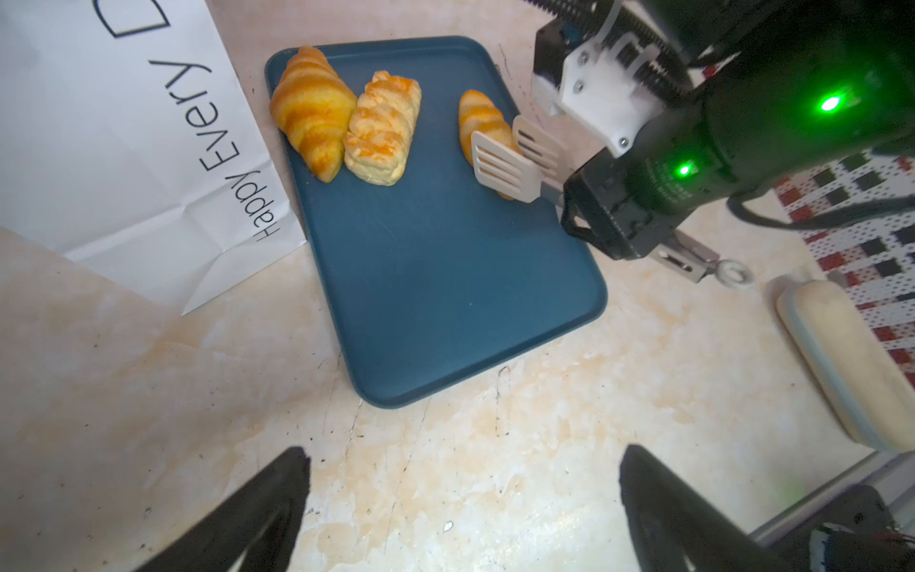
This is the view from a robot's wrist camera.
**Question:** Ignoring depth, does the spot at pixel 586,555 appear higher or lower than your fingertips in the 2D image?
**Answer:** The spot at pixel 586,555 is lower in the 2D image.

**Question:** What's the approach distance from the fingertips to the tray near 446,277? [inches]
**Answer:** 8.8 in ahead.

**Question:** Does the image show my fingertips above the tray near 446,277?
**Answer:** No.

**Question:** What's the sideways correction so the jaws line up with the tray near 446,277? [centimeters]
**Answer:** Roughly 1.5 cm left for the tray near 446,277.

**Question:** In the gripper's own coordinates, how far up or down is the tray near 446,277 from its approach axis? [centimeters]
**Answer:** Move the gripper 5.0 cm down.

